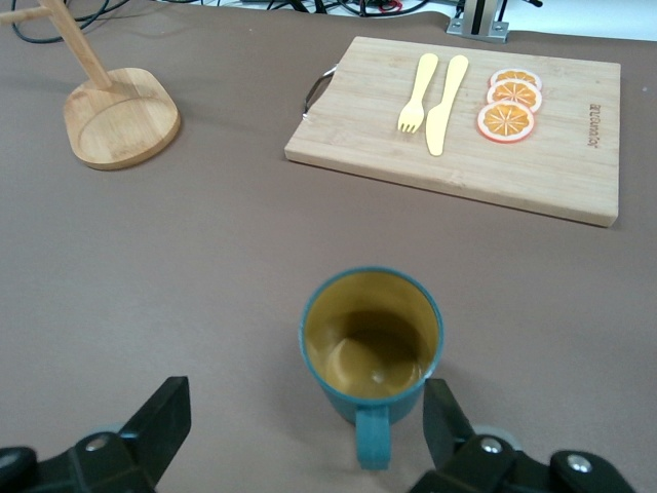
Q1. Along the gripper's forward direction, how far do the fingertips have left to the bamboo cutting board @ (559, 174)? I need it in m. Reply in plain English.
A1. That'd be 0.226 m.

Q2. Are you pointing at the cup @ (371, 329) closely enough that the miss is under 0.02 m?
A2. Nope

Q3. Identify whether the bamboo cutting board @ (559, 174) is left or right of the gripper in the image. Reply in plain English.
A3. Right!

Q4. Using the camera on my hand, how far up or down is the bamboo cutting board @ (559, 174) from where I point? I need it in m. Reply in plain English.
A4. That's 0.117 m up, gripper frame.

